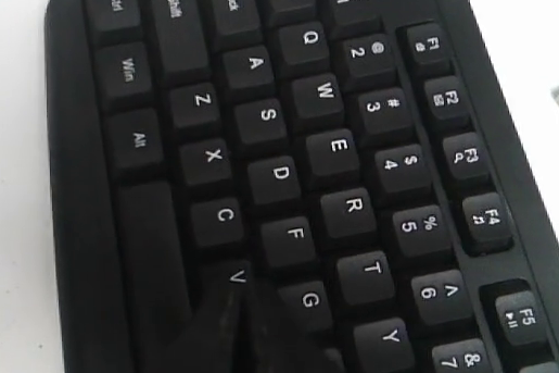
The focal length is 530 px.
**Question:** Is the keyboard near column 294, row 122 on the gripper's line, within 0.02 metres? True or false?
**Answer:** false

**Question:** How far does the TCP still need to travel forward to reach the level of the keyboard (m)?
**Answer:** Around 0.06 metres forward.

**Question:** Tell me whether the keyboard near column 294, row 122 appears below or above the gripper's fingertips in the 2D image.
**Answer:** In the 2D image, the keyboard near column 294, row 122 is above the gripper's fingertips.

